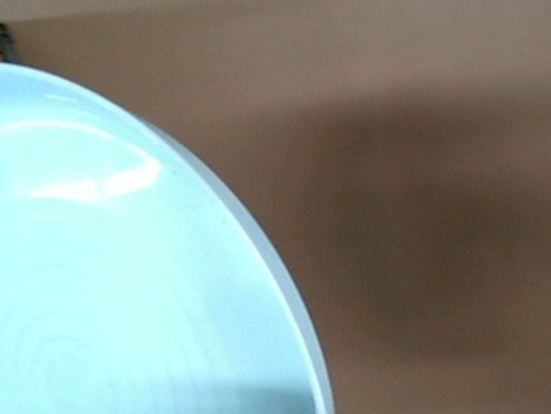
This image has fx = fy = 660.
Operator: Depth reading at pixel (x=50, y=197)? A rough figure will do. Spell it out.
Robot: Eighteen centimetres.
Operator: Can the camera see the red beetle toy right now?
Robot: No.
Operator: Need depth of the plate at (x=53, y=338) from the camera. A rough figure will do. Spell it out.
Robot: Twenty centimetres.
